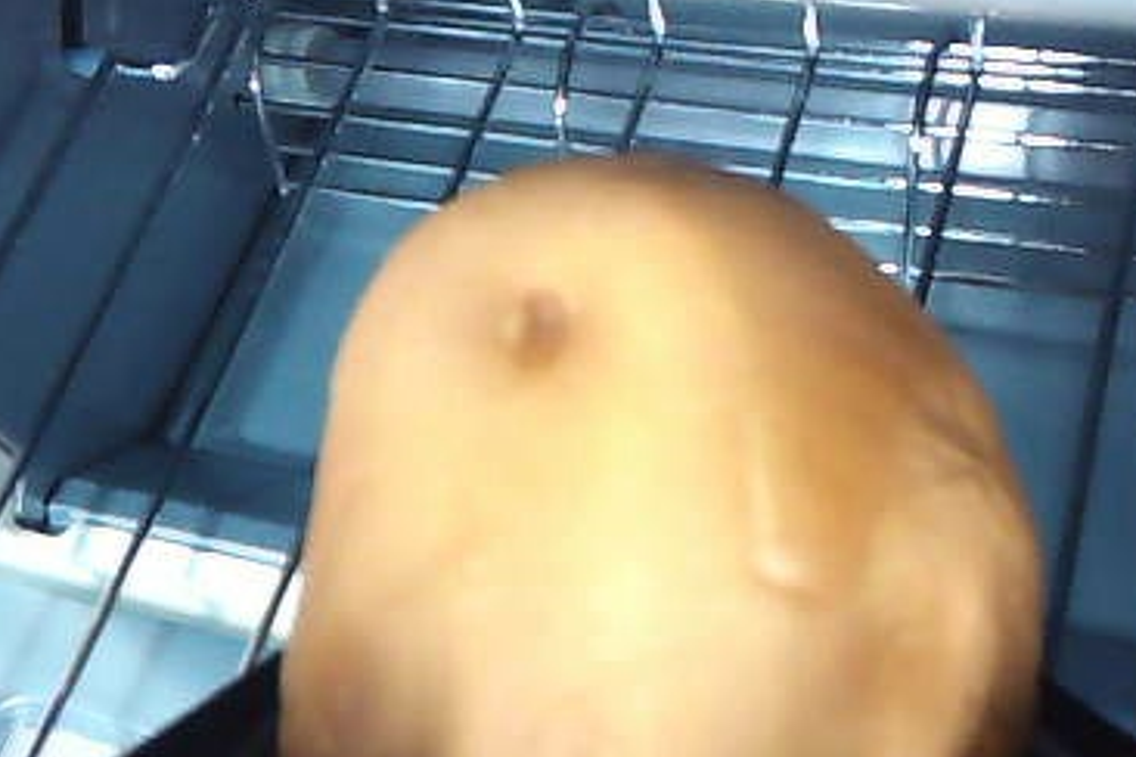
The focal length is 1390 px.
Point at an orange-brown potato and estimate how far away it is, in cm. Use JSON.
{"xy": [653, 634], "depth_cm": 8.3}
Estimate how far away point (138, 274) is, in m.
0.233
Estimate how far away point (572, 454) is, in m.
0.086
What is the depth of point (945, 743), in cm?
9.2
